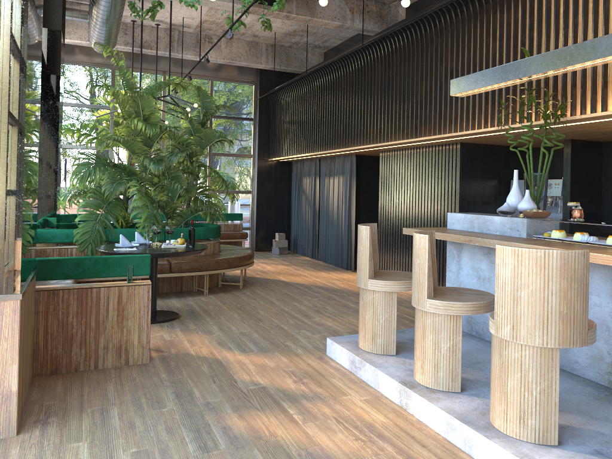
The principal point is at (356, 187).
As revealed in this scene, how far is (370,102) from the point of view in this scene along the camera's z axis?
7.74 metres

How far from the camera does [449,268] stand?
4.99 meters

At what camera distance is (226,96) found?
38.2ft

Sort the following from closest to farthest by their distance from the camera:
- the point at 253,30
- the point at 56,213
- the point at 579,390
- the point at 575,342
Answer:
the point at 575,342 → the point at 579,390 → the point at 56,213 → the point at 253,30

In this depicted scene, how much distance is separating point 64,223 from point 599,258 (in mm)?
7056

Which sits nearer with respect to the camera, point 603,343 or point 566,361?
point 603,343

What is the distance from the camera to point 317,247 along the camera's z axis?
34.4 feet

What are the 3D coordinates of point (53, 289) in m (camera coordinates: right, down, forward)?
(-2.21, 0.75, 3.86)

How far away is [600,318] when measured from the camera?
11.5 feet

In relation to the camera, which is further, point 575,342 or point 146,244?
point 146,244

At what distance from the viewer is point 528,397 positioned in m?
2.65

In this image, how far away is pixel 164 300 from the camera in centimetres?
645

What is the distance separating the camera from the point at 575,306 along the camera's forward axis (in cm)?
261

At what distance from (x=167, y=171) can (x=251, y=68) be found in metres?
4.70

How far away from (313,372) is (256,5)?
16.2 ft

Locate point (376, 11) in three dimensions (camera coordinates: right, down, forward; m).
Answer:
(0.32, -2.81, 8.51)

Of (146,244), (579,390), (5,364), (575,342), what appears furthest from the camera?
(146,244)

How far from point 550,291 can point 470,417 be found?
893 mm

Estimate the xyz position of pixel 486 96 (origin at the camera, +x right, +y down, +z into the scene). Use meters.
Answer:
(1.34, -0.94, 5.49)

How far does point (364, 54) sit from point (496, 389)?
5.88 metres

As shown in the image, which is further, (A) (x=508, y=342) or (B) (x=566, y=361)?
(B) (x=566, y=361)

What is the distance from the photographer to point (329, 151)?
350 inches

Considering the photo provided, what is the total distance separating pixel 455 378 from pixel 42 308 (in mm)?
2948
